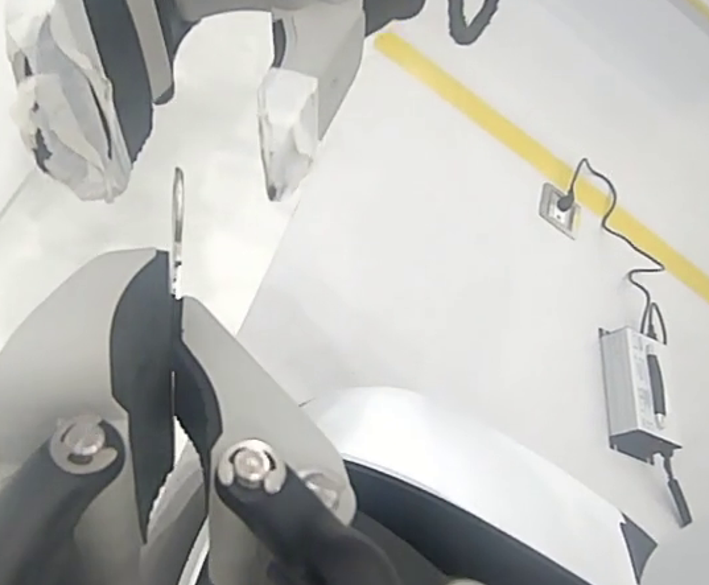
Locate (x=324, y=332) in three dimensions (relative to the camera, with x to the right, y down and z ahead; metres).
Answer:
(-0.056, 0.073, 1.192)

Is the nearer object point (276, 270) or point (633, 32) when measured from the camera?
point (276, 270)

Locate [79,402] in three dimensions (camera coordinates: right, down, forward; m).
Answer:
(-0.041, 0.017, 0.089)

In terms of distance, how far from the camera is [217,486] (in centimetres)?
8.6

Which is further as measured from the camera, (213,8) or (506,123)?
(506,123)

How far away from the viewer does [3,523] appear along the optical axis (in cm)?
7.4

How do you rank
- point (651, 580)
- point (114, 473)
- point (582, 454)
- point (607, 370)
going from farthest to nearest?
point (607, 370) → point (582, 454) → point (651, 580) → point (114, 473)

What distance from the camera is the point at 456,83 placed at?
5.788ft

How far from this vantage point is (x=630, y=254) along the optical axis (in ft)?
6.13

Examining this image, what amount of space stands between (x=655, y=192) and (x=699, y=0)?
5.117 ft

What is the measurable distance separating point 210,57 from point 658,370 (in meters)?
1.45

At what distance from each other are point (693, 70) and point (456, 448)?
96.97 inches

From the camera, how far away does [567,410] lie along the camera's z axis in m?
1.48

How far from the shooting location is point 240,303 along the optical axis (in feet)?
1.10

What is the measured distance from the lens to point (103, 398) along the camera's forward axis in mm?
90

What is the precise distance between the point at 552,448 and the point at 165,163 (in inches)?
48.95

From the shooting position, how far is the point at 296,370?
1.13 metres

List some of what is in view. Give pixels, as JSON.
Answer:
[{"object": "key", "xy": [178, 210]}]
